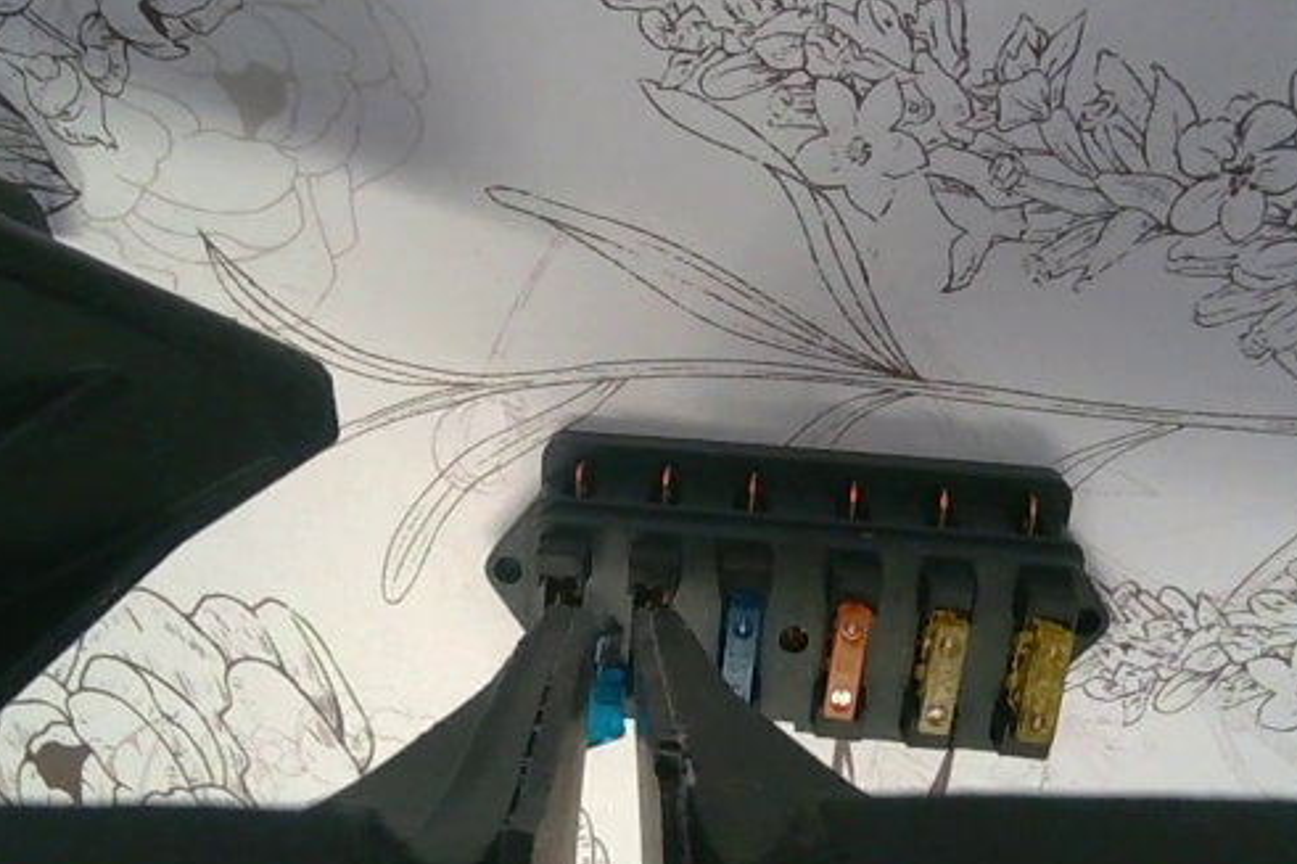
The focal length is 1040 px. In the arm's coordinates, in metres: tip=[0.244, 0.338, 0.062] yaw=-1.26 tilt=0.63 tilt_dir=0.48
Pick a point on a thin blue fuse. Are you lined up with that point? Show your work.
Thin blue fuse: at (743, 609)
Spot straight below the gripper: (611, 577)
Offset right in the image ≈ 0.022 m
Offset up in the image ≈ -0.003 m
Image right, in the arm's axes = (cos(yaw), sin(yaw)) = (cos(-1.26), sin(-1.26)) = (0.306, -0.952)
Image up, in the arm's axes = (-sin(yaw), cos(yaw)) = (0.952, 0.306)
Move = offset right × image right + offset up × image up = 0.022 × (0.306, -0.952) + (-0.003) × (0.952, 0.306) = (0.004, -0.022) m
Target = tip + move = (0.244, 0.338) + (0.004, -0.022) = (0.248, 0.316) m
Length of the move = √(0.004² + (-0.022)²) = 0.022 m
Lined up (within 0.02 m)? 0.022 ≥ 0.02, so no
